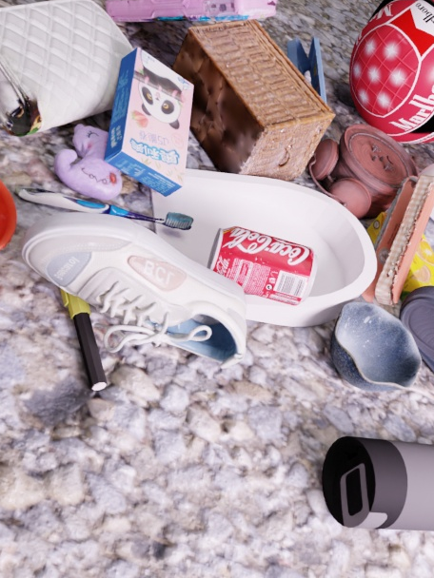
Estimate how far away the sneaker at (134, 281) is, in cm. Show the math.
Edges: (30, 228), (240, 359)
Real size parallel to the image plane ≈ 22.7 cm
Size in pixels = sqrt((240 - 30)^2 + (359 - 228)^2) = 248 px
Focal length ≈ 870 px
Distance from the camera = focal length * real size / size in pixels = 870 * 22.7 / 248 = 79.6 cm
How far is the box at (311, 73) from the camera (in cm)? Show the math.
Edges: (314, 36), (323, 102)
Real size parallel to the image plane ≈ 9.5 cm
Size in pixels = sqrt((323 - 314)^2 + (102 - 36)^2) = 67 px
Distance from the camera = focal length * real size / size in pixels = 870 * 9.5 / 67 = 123.4 cm
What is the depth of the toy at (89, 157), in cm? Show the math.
Edges: (89, 125), (89, 197)
Real size parallel to the image plane ≈ 7.8 cm
Size in pixels = 197 - 125 = 72 px
Distance from the camera = focal length * real size / size in pixels = 870 * 7.8 / 72 = 94.2 cm
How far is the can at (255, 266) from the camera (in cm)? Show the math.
Edges: (212, 252), (312, 281)
Real size parallel to the image plane ≈ 10.8 cm
Size in pixels = sqrt((312 - 212)^2 + (281 - 252)^2) = 104 px
Distance from the camera = focal length * real size / size in pixels = 870 * 10.8 / 104 = 90.3 cm
